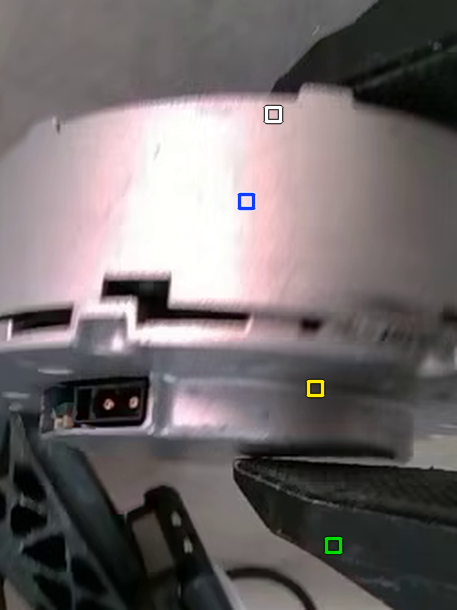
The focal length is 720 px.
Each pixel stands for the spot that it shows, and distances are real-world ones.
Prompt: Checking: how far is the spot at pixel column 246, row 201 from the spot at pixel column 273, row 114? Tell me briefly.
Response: roughly 0.4 inches

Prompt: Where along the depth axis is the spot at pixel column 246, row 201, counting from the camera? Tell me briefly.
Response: Looks like 2.9 inches.

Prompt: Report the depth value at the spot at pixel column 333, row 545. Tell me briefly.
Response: Looks like 2.9 inches.

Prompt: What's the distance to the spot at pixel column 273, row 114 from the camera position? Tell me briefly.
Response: Somewhere near 3.0 inches.

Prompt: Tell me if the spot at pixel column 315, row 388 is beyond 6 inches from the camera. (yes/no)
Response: No.

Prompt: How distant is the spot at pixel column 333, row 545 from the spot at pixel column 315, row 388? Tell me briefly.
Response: Just about 0.8 inches.

